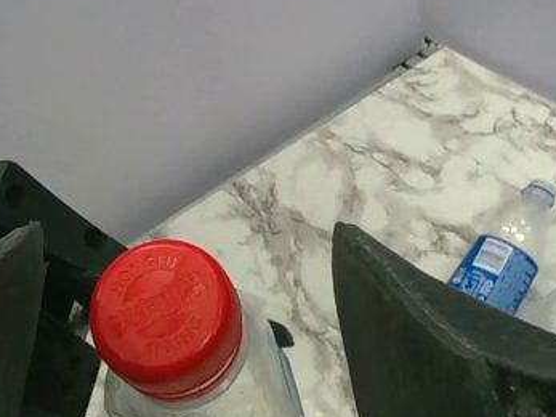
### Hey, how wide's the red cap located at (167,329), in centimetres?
3.7 centimetres

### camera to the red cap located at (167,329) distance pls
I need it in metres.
0.135 metres

